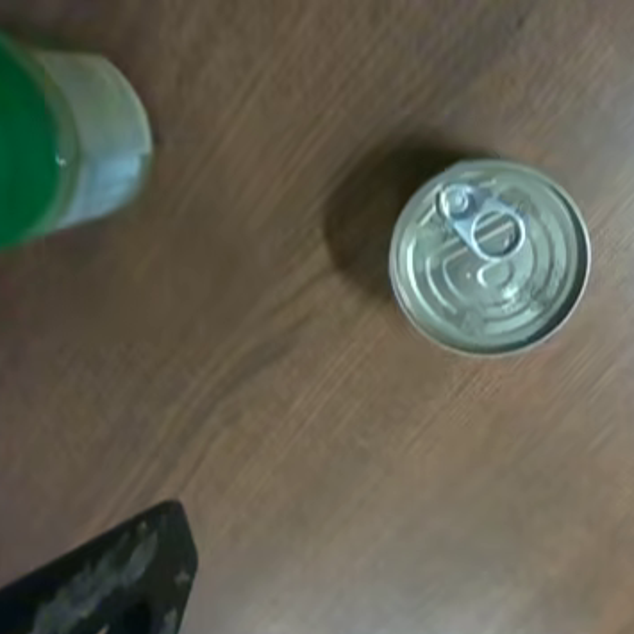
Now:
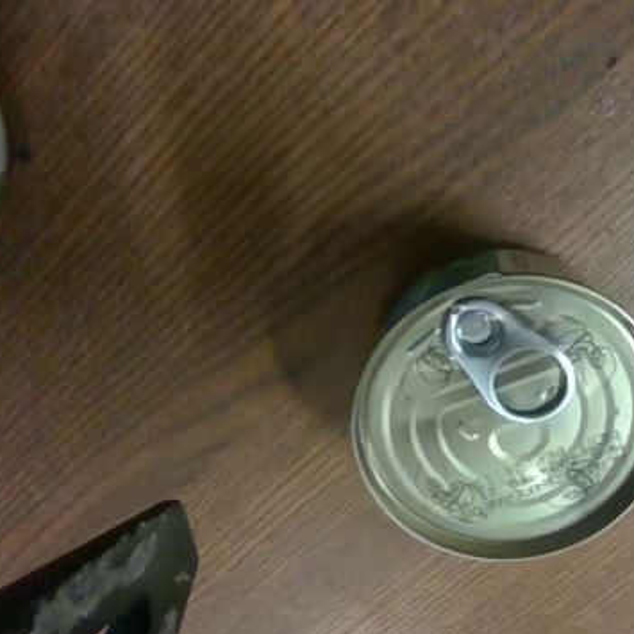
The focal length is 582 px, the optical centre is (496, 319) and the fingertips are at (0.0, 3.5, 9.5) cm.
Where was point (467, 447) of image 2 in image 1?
[464, 284]
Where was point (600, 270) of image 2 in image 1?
[539, 164]
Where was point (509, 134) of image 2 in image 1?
[463, 83]
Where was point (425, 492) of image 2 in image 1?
[441, 316]
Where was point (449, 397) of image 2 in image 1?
[448, 250]
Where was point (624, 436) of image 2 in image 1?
[562, 262]
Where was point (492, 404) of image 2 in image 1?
[475, 250]
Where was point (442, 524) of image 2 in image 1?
[454, 336]
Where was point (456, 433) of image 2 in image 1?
[455, 274]
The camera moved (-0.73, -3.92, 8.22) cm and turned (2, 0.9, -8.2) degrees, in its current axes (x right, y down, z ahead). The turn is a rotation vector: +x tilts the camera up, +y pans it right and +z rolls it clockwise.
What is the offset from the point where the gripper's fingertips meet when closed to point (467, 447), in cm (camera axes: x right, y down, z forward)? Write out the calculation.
In image 1: (464, 284)
Lens distortion: small
With the camera's turn undone = (464, 284) rotated by (-2, -0.9, 8.2) degrees = (459, 299)
Parallax in y = 299 − 447 = -148 px
Pixels from centre = 299 − 319 = -20 px
Depth = (focal length × move down − pixels from centre × move ahead) / parallax = (582 × (-3.92) − (-20) × 8.22) / (-148) = (-2281.44 − (-164.4)) / (-148) = -2117.04 / (-148) = 14.3 cm
Right of the camera = (x − centre x) × depth / focal length = (467 − 496) × 14.3 / 582 = -0.7 cm
Down from the camera = (y − centre y) × depth / focal length = (447 − 319) × 14.3 / 582 = 3.1 cm
Offset = (right, down, depth) − fingertips = (-0.7, 3.1, 14.3) − (0.0, 3.5, 9.5) = (-0.7, -0.4, 4.8) cm
Between the fingers? no
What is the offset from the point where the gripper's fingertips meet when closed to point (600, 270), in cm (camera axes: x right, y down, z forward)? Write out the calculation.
In image 1: (539, 164)
Lens distortion: small
With the camera's turn undone = (539, 164) rotated by (-2, -0.9, 8.2) degrees = (550, 193)
Parallax in y = 193 − 270 = -77 px
Pixels from centre = 193 − 319 = -126 px
Depth = (focal length × move down − pixels from centre × move ahead) / parallax = (582 × (-3.92) − (-126) × 8.22) / (-77) = (-2281.44 − (-1035.72)) / (-77) = -1245.72 / (-77) = 16.2 cm
Right of the camera = (x − centre x) × depth / focal length = (600 − 496) × 16.2 / 582 = 2.9 cm
Down from the camera = (y − centre y) × depth / focal length = (270 − 319) × 16.2 / 582 = -1.4 cm
Offset = (right, down, depth) − fingertips = (2.9, -1.4, 16.2) − (0.0, 3.5, 9.5) = (2.9, -4.9, 6.7) cm
Between the fingers? no
